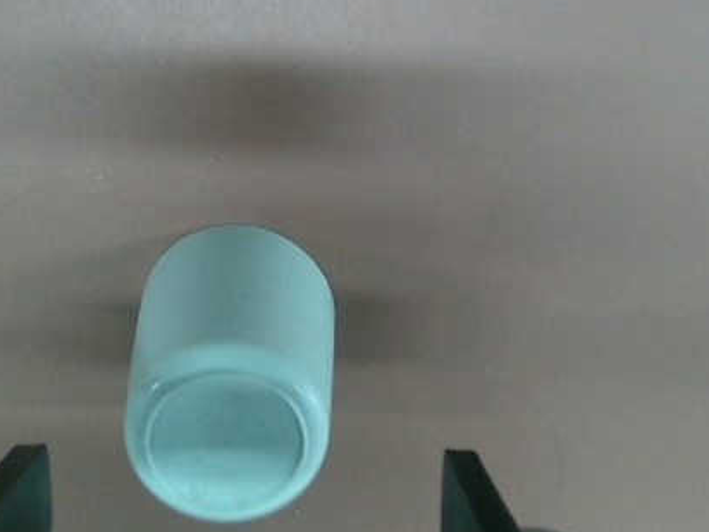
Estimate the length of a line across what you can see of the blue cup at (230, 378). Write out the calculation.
Real size ~ 10.0 cm
Edges: (220, 521), (241, 226)
Size in pixels = sqrt((241 - 220)**2 + (521 - 226)**2) = 296 px
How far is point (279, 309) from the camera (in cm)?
20.2
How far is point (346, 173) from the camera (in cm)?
24.2
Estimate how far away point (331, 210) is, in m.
0.245
